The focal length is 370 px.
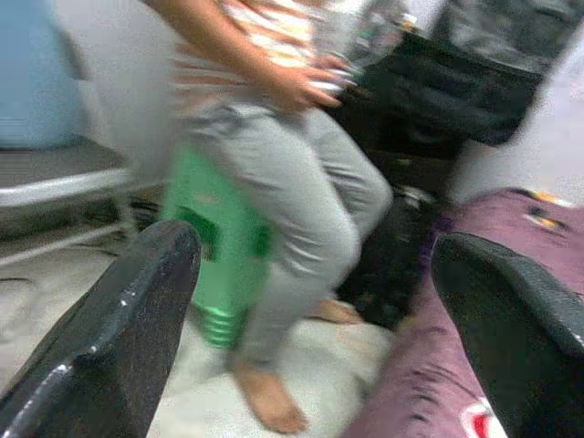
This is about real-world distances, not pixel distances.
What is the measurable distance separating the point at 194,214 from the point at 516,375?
3.090 ft

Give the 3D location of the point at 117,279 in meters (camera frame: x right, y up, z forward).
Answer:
(-0.033, -0.011, 0.069)

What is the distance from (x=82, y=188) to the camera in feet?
3.01

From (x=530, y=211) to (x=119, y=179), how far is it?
1254 millimetres

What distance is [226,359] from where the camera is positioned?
3.252ft

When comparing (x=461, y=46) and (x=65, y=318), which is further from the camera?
(x=461, y=46)

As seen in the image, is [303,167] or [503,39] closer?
[303,167]

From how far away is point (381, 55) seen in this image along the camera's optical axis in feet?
3.81

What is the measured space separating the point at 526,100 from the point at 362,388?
920mm

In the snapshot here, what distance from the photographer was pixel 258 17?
70.2 cm

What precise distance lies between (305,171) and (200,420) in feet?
2.01

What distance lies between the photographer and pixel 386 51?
1.15 meters

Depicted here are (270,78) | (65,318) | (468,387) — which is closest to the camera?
(65,318)

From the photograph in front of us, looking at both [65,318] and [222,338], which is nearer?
[65,318]

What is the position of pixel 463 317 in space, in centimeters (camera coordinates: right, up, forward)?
(4.1, -2.4, 9.1)

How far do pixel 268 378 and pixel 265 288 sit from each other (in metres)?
0.27

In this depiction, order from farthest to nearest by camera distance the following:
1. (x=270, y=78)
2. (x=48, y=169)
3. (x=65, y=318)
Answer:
(x=48, y=169) > (x=270, y=78) > (x=65, y=318)

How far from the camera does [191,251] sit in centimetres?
9.4

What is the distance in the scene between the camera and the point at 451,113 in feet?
3.44

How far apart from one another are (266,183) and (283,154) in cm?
6.6

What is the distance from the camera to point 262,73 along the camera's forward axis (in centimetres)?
66.8

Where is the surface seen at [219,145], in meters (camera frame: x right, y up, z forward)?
(-0.150, 0.149, 0.751)

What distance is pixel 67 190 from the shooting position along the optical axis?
889 mm
